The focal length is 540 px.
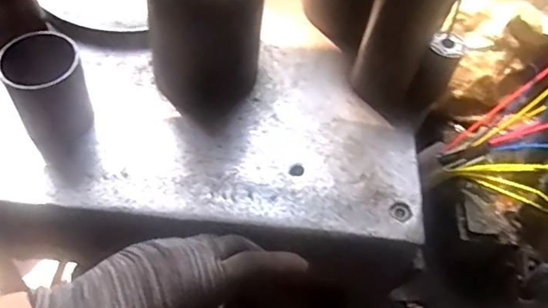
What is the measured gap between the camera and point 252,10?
0.50m

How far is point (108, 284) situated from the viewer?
1.148 ft

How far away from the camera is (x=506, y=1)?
2.266 ft

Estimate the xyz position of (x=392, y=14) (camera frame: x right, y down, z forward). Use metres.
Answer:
(0.110, -0.130, 0.499)

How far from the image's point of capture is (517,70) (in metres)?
0.69

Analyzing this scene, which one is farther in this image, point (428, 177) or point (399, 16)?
point (428, 177)

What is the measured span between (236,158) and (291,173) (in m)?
0.06

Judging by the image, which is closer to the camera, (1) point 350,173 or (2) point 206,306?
(2) point 206,306

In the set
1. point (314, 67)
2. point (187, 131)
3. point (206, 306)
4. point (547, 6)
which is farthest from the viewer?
point (547, 6)

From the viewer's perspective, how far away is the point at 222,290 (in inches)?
13.98

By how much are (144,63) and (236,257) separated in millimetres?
302

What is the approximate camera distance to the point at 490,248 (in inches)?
24.85

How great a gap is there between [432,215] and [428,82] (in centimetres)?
17.4

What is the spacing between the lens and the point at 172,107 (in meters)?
0.56

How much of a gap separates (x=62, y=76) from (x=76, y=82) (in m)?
0.04

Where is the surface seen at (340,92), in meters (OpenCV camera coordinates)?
(0.072, -0.068, 0.584)

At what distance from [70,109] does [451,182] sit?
1.421 feet

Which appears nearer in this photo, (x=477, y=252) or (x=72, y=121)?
(x=72, y=121)

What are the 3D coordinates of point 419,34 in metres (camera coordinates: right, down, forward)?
(0.138, -0.115, 0.512)

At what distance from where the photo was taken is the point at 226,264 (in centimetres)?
36.1

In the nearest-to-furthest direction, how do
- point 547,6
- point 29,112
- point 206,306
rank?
point 206,306, point 29,112, point 547,6

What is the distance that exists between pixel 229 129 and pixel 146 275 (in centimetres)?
23.0

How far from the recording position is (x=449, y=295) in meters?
0.66
